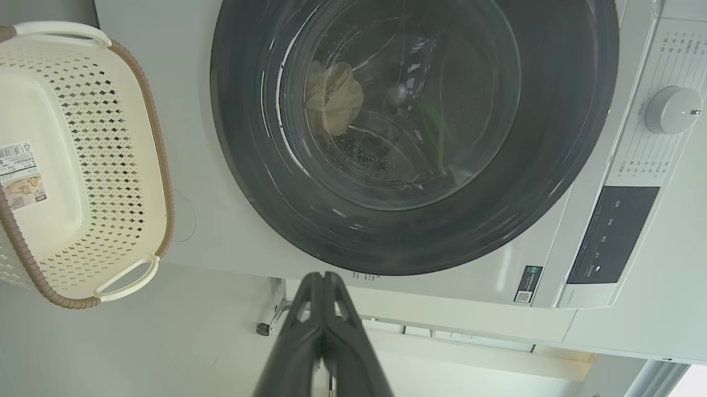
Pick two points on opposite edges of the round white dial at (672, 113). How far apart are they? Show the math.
True span ≈ 5.3 cm
Endpoints: (671, 133), (675, 86)
Span in pixels = √((675 - 671)² + (133 - 86)²) = 47 px
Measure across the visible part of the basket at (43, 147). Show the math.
True span ≈ 26.9 cm
Endpoints: (3, 27), (96, 305)
Span in pixels = √((96 - 3)² + (305 - 27)²) = 293 px
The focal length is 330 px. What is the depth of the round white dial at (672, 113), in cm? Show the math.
Depth = focal length × true span / span in pixels = 330 × 5.3 / 47 = 37.2 cm
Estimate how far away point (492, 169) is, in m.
0.432
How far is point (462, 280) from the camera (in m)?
0.496
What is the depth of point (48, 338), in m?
0.446
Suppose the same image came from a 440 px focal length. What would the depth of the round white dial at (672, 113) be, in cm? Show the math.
Depth = focal length × true span / span in pixels = 440 × 5.3 / 47 = 49.6 cm
